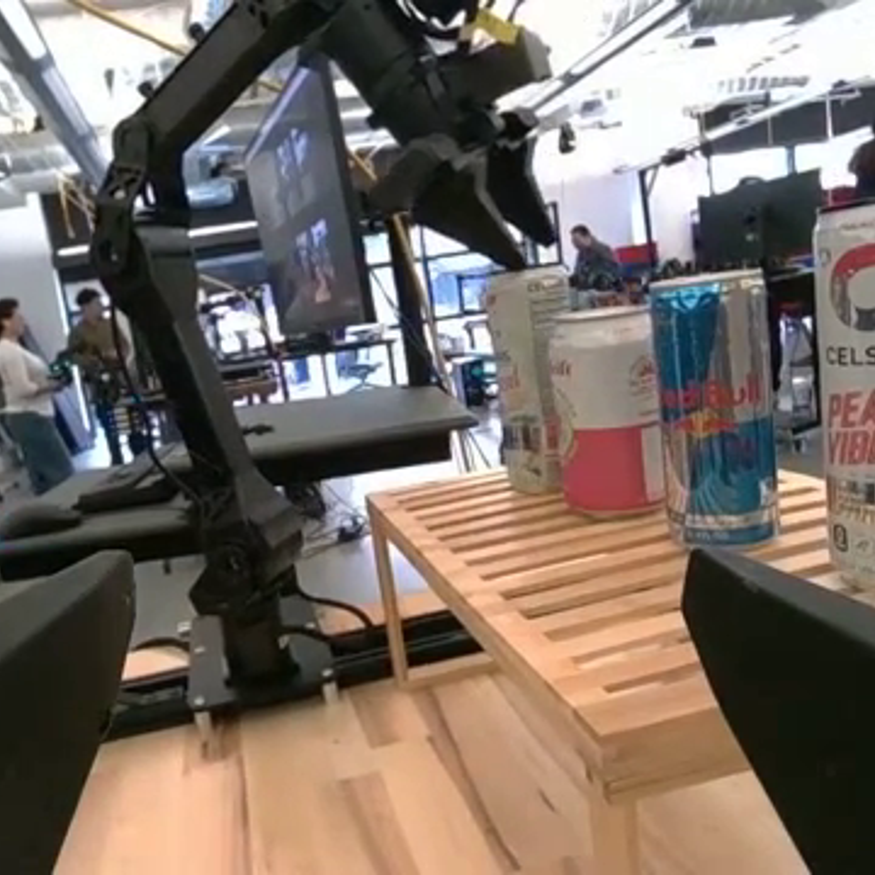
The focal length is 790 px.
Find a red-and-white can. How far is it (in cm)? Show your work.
Location: (601, 343)
Opposite edges: (597, 309), (616, 512)
Size in pixels = √((616 - 597)² + (512 - 309)²) = 204 px
Physical size ≈ 12.0 cm
Distance = focal length × physical size / size in pixels = 790 × 12.0 / 204 = 46.5 cm
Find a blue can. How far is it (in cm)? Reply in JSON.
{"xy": [708, 307], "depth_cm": 36.9}
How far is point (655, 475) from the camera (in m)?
0.46
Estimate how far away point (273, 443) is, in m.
1.13
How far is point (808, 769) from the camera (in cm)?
8.3
